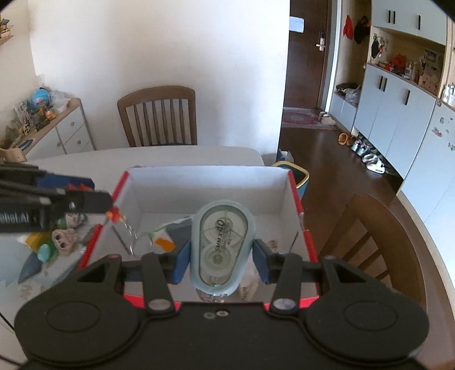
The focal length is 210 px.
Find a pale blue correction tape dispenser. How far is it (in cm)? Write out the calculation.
Location: (223, 245)
Edge pixels: (220, 295), (224, 200)
Span in the image = sqrt((224 - 220)**2 + (295 - 200)**2) = 95 px
Physical span ~ 5.9 cm
Depth = focal length * physical span / span in the image = 210 * 5.9 / 95 = 13.0 cm
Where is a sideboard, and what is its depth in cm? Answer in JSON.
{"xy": [51, 131], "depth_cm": 76.9}
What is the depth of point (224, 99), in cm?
109.4
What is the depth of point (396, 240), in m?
0.30
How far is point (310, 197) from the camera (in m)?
1.44
